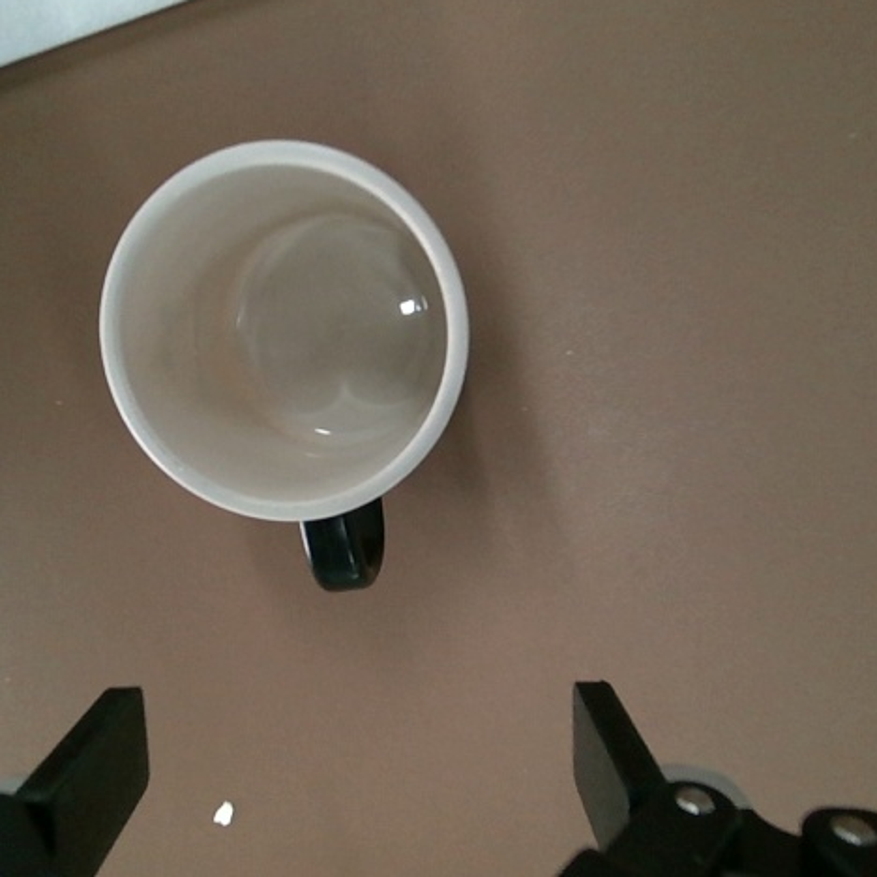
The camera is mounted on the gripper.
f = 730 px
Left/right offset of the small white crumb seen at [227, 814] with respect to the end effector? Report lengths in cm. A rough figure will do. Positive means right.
-6

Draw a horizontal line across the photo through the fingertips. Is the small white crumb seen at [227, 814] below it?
yes

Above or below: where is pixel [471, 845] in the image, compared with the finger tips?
below

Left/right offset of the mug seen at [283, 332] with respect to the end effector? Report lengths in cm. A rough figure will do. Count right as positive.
-3

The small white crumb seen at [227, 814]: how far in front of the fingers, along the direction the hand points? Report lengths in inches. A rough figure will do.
5

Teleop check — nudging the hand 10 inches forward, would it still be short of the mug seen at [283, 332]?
no

